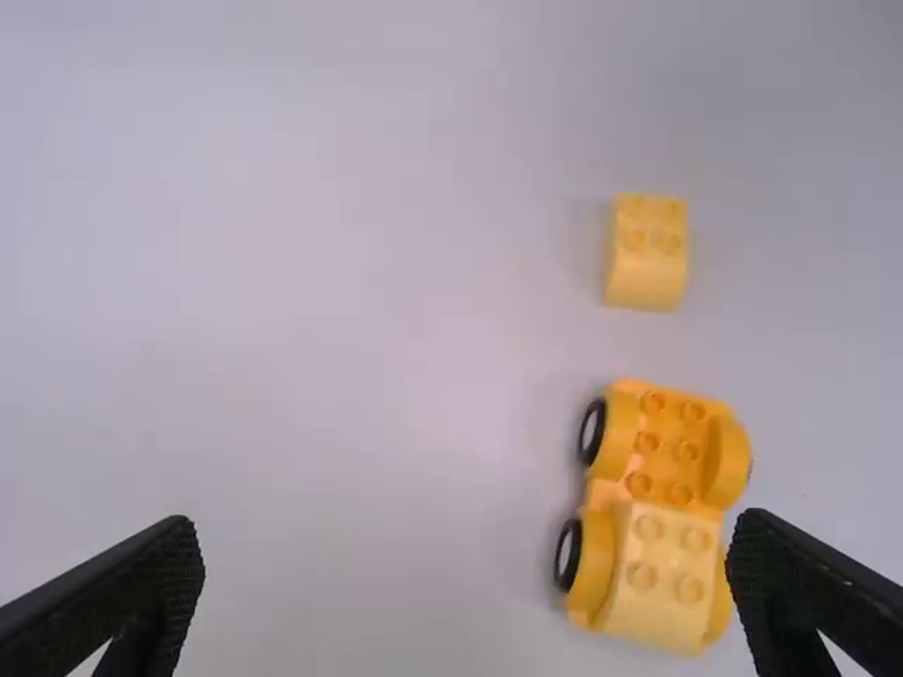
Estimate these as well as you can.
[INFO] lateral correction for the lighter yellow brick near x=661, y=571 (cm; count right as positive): 6.6
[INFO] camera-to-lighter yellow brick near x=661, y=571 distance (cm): 18.5
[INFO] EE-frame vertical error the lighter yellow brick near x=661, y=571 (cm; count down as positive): 7.8
